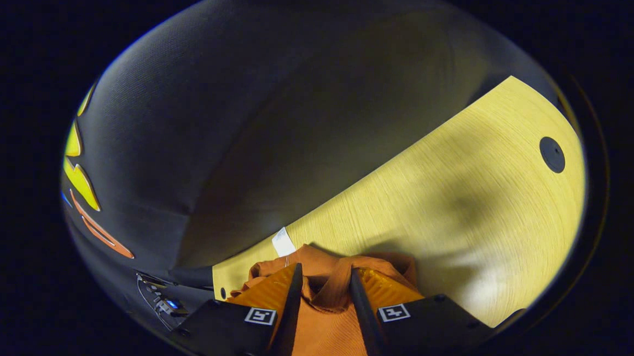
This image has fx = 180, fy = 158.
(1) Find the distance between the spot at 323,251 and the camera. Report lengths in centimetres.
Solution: approx. 28.0 centimetres
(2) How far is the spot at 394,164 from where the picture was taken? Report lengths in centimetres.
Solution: approx. 27.0 centimetres
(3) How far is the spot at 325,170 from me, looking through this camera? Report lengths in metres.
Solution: approx. 0.240 metres
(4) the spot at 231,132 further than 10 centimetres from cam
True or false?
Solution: true
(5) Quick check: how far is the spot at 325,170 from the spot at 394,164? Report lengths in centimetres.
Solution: approx. 12.1 centimetres
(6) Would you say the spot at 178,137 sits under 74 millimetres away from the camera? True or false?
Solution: false
